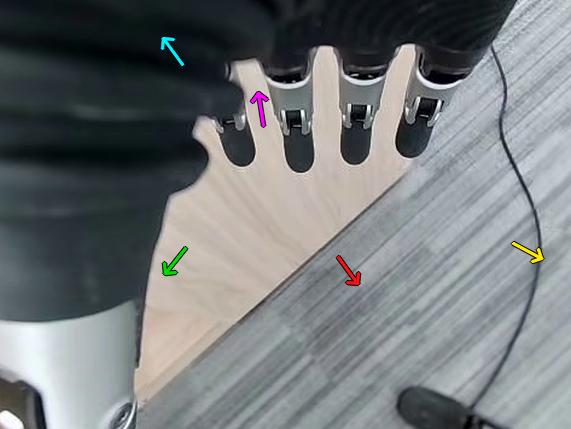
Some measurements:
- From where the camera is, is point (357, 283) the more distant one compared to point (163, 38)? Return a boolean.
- True
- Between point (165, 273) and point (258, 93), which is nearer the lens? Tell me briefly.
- Point (258, 93).
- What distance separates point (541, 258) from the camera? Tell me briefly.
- Maybe 62.1 cm.
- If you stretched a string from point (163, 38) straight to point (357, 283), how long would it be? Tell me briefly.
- Roughly 64.0 cm in a straight line.
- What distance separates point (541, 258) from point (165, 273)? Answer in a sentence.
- It comes to 58.7 cm.
